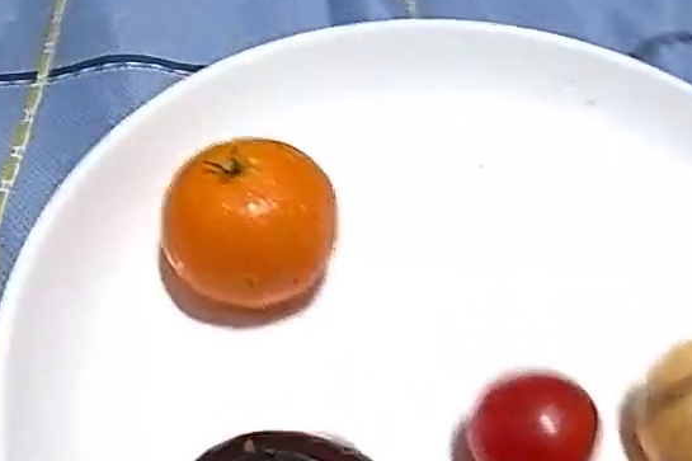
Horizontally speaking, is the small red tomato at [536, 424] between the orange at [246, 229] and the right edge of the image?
yes

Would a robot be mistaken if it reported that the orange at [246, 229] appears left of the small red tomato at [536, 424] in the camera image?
no

